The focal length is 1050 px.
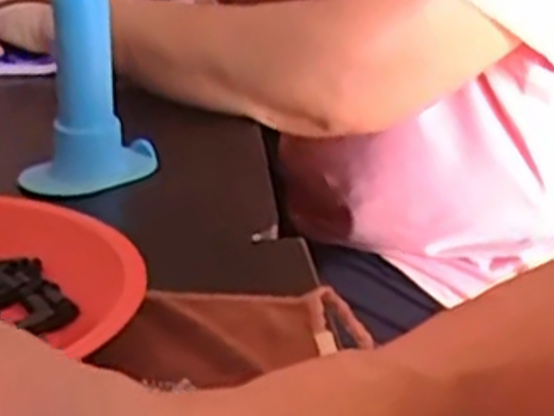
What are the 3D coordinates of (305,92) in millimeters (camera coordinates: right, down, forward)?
(19, -78, 710)

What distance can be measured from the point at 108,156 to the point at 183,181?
9.9 cm

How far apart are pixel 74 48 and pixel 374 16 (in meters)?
0.22

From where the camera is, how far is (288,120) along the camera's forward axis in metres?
0.73

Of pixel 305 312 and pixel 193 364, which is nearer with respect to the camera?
pixel 193 364

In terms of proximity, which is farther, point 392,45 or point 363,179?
point 363,179

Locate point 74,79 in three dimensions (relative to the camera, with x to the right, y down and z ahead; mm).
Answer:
(-120, -76, 613)

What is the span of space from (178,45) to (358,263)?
27.9cm

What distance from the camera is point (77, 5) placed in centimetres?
60.0

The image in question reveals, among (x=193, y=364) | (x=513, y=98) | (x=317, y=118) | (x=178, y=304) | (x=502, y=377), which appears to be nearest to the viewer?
(x=502, y=377)

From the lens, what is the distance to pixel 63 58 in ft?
2.01

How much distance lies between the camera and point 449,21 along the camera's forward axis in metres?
0.74

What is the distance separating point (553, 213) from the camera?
880mm

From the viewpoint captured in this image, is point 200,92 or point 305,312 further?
point 200,92

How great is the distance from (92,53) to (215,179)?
166 millimetres

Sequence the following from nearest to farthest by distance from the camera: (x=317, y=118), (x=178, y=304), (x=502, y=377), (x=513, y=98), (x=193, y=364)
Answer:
(x=502, y=377) < (x=193, y=364) < (x=178, y=304) < (x=317, y=118) < (x=513, y=98)

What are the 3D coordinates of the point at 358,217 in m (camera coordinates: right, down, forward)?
(0.069, 0.008, 0.903)

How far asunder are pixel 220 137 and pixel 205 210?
0.186ft

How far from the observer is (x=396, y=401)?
0.758 ft

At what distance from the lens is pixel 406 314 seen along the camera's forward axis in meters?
0.87

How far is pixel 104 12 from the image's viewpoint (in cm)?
59.5

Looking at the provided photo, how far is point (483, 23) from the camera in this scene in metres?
0.75

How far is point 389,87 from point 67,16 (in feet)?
0.79
